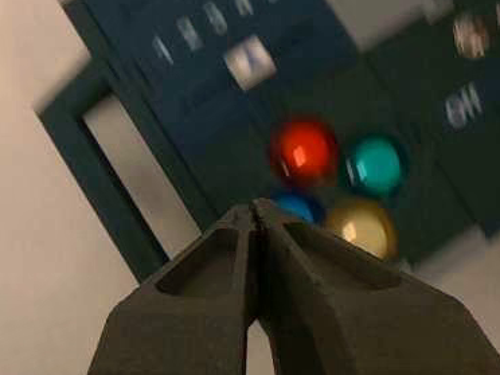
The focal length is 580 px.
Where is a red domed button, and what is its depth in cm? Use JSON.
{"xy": [305, 148], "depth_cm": 26.1}
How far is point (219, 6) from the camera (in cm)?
27.8
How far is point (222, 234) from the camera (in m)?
0.108
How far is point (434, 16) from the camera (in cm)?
27.9
